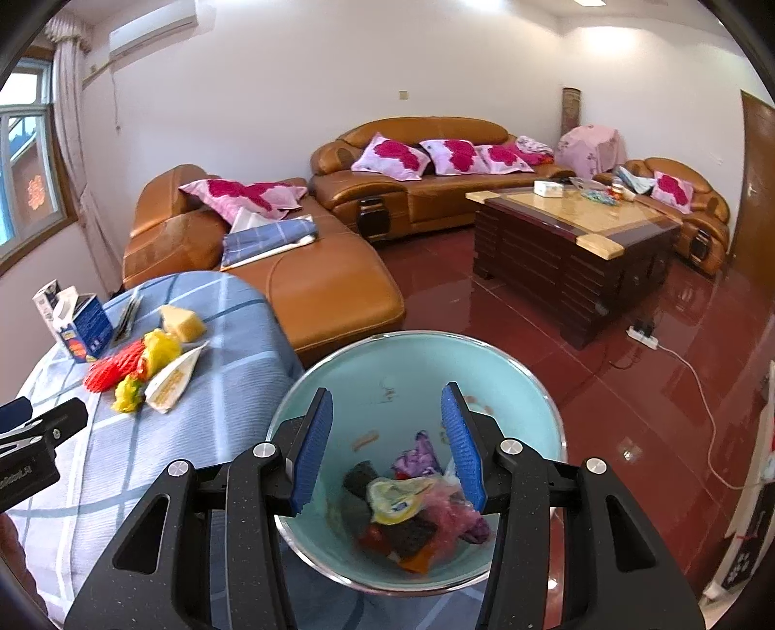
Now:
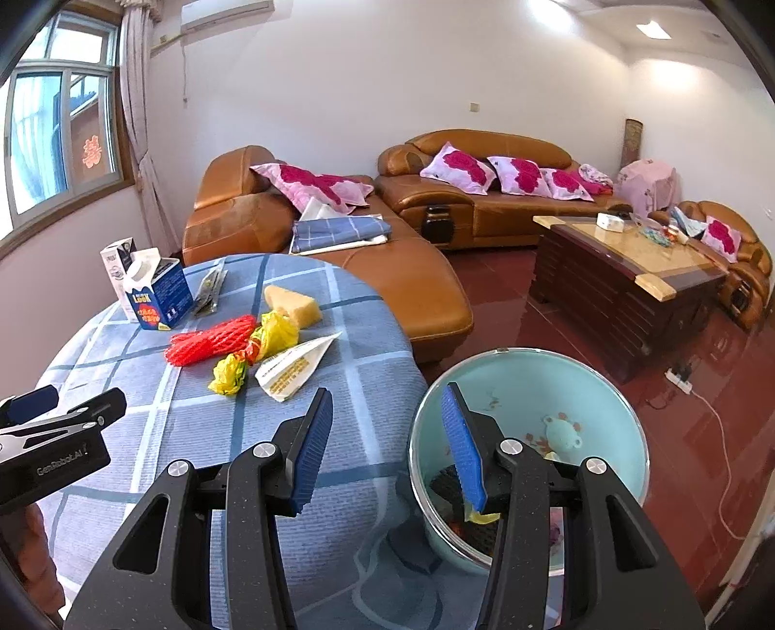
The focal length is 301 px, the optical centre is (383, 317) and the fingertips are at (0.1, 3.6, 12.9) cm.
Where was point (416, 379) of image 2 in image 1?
[276, 379]
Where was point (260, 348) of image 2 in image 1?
[148, 366]
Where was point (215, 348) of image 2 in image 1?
[121, 371]
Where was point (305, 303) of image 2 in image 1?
[187, 317]
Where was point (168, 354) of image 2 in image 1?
[86, 383]
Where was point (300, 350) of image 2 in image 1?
[175, 363]
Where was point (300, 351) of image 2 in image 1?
[175, 364]
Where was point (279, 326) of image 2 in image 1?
[160, 343]
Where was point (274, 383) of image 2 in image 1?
[157, 396]
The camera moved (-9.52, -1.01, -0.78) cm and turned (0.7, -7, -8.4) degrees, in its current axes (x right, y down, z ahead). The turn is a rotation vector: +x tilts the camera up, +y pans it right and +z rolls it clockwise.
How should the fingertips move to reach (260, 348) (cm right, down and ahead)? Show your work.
Same point in image 1: (148, 366)
Lens distortion: too large to triangulate
Estimated depth ≈ 26.1 cm
Right of the camera ≈ -11.4 cm
Down from the camera ≈ 2.9 cm
Offset = (right, down, depth) − fingertips = (-11.4, 2.9, 26.1) − (0.1, 3.6, 12.9) = (-11.5, -0.7, 13.2) cm
Between the fingers? no
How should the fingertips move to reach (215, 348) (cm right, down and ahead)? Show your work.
Same point in image 1: (121, 371)
Lens distortion: too large to triangulate
Estimated depth ≈ 28.0 cm
Right of the camera ≈ -17.7 cm
Down from the camera ≈ 3.2 cm
Offset = (right, down, depth) − fingertips = (-17.7, 3.2, 28.0) − (0.1, 3.6, 12.9) = (-17.8, -0.4, 15.1) cm
Between the fingers? no
